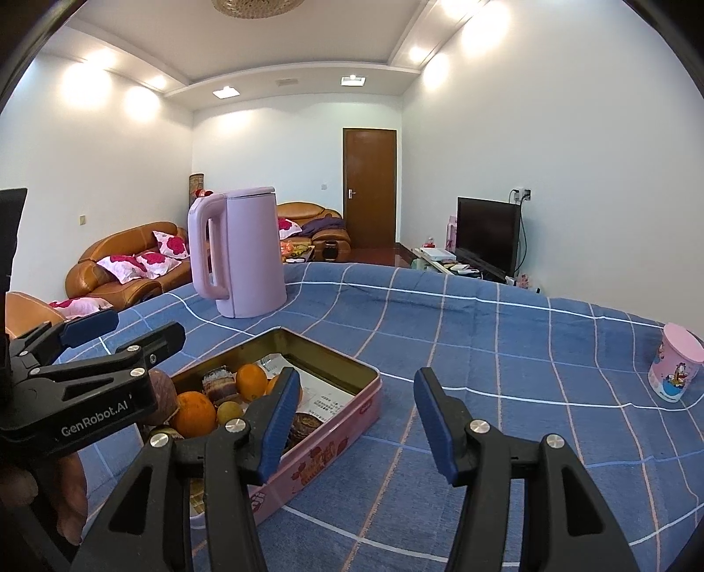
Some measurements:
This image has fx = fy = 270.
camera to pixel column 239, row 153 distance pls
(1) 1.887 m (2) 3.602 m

(2) 3.602 m

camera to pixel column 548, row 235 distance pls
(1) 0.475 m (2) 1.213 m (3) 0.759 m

(2) 1.213 m

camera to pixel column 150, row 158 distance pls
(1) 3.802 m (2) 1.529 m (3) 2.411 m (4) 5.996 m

(3) 2.411 m

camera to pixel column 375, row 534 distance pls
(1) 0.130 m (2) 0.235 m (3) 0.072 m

(1) 0.130 m

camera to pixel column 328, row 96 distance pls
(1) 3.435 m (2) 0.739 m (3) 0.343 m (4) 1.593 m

(1) 3.435 m

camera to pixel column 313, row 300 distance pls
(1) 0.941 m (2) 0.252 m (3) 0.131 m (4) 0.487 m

(4) 0.487 m

